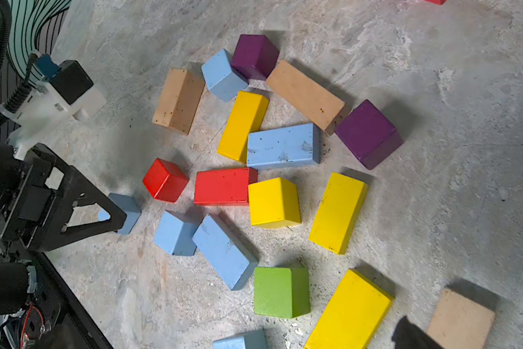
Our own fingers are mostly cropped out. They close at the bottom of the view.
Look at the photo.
Counting only the direction the gripper points, the purple cube located at x=366, y=131 is ahead of the jaw tips by 0.139 m.
Centering the claw on the purple cube located at x=366, y=131 means moving it 0.092 m to the right and 0.007 m up.
Looking down the gripper's axis, the fingertips are behind the green cube located at x=282, y=285 by 0.101 m.
Moving straight along its axis, the tool tip reaches the level of the yellow bar located at x=250, y=105 after 0.222 m.
The lateral shift required before the jaws line up with the yellow bar located at x=250, y=105 is 0.022 m to the right.
The lateral offset of the green cube located at x=282, y=285 from the gripper fingertips is 0.038 m to the right.
